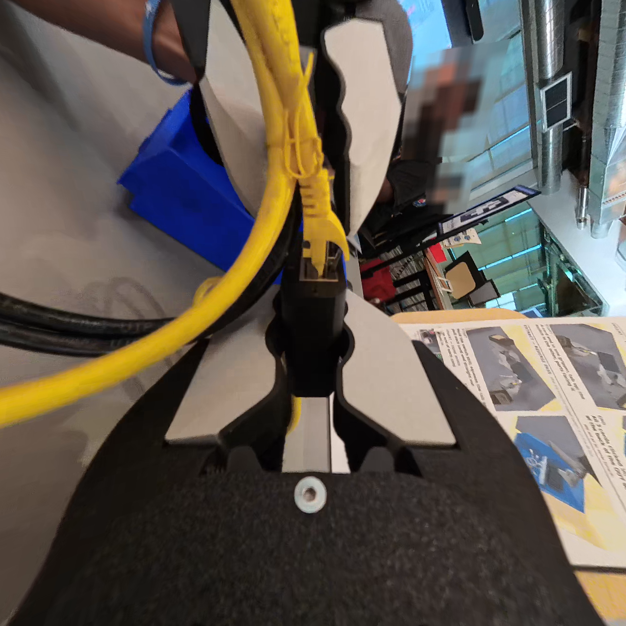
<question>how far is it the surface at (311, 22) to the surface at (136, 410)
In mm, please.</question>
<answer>The surface at (311, 22) and the surface at (136, 410) sit about 167 mm from each other.</answer>
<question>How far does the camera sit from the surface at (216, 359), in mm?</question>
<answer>The surface at (216, 359) lies at roughly 84 mm from the camera.</answer>
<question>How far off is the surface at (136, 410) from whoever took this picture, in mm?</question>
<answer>The surface at (136, 410) has a depth from the camera of 68 mm.</answer>
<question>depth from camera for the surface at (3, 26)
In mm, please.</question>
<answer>Relative to the camera, the surface at (3, 26) sits at a depth of 243 mm.</answer>
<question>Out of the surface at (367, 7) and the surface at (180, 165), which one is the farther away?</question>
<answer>Of the surface at (367, 7) and the surface at (180, 165), the camera is farther from the surface at (180, 165).</answer>
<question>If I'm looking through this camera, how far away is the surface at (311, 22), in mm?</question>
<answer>In this image, the depth of the surface at (311, 22) is roughly 116 mm.</answer>
